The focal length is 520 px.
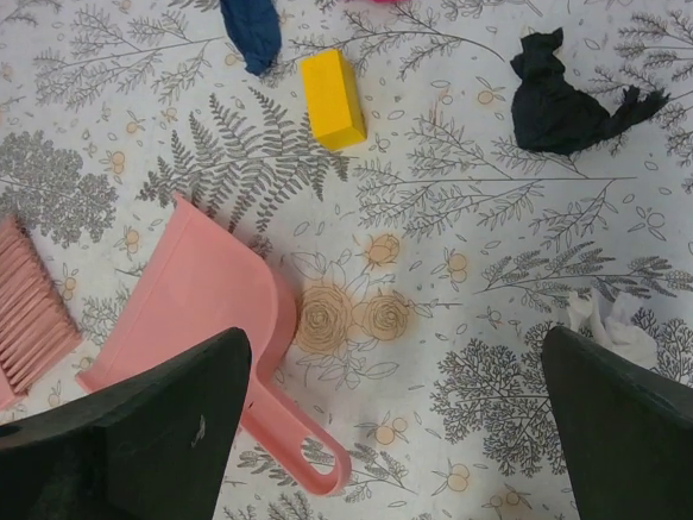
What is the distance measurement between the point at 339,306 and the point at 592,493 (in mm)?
214

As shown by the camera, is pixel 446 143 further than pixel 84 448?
Yes

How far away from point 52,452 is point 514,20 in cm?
30.9

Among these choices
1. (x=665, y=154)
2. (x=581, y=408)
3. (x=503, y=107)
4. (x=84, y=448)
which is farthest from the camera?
(x=503, y=107)

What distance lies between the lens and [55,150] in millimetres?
408

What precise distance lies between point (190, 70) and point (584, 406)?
0.348 metres

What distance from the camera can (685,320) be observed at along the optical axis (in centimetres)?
24.1

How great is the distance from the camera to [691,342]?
239mm

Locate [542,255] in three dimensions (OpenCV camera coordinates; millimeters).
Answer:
(107, -3, 271)

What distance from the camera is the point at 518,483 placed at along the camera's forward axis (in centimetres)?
26.0

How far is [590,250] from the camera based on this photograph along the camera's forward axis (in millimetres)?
262

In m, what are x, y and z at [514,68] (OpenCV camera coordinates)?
(0.095, -0.109, 0.286)

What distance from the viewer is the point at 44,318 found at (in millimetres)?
387

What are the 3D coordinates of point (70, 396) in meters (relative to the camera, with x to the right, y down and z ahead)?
(-0.190, 0.095, 0.373)

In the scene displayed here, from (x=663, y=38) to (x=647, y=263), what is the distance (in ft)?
0.401

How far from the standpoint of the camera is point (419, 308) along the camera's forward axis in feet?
0.957

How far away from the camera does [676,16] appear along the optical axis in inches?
10.27

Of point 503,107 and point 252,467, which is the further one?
point 252,467

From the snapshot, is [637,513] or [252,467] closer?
[637,513]

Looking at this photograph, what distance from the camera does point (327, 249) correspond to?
317 millimetres

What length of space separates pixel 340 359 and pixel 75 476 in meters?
0.236

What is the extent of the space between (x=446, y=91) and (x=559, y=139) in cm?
7.4

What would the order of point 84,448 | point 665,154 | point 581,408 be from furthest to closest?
1. point 665,154
2. point 581,408
3. point 84,448
